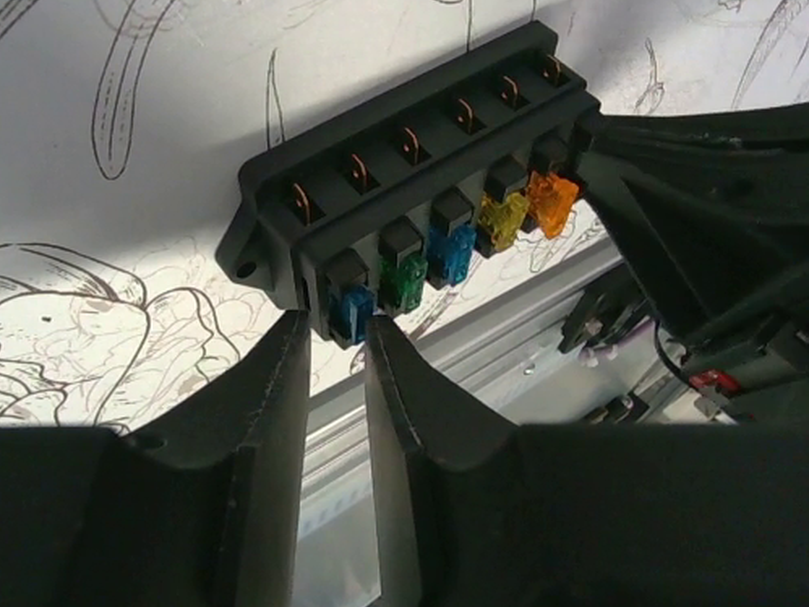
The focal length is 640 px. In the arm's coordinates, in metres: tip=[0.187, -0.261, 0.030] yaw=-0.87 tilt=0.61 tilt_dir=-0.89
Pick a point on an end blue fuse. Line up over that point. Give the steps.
End blue fuse: at (352, 310)
Going straight down, the gripper lands at: (291, 296)
Gap right in the picture ≈ 0.005 m
Gap up in the picture ≈ 0.011 m (measured parallel to the ground, though from here the point appears below the landing spot)
Picture right, in the arm's axes = (cos(yaw), sin(yaw)) = (cos(-0.87), sin(-0.87)) = (0.645, -0.764)
Picture up, in the arm's axes = (-sin(yaw), cos(yaw)) = (0.764, 0.645)
Move = gap right × picture right + gap up × picture up = 0.005 × (0.645, -0.764) + 0.011 × (0.764, 0.645) = (0.012, 0.003) m
Target = tip + move = (0.187, -0.261) + (0.012, 0.003) = (0.199, -0.258) m
Length of the move = √(0.012² + 0.003²) = 0.012 m
Lined up before moving (within 0.02 m)? 0.012 < 0.02, so yes
